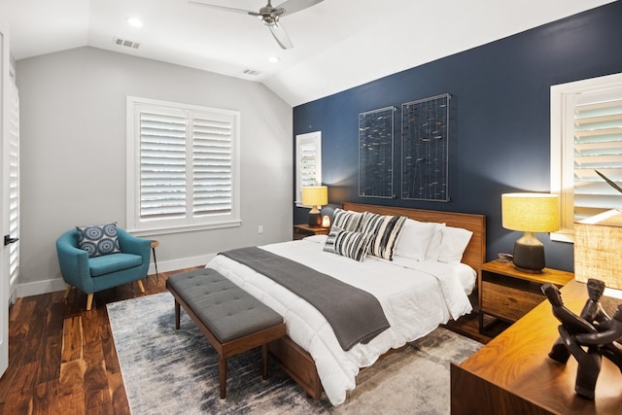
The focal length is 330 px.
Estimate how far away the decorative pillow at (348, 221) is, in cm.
398.6
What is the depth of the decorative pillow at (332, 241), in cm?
372.8
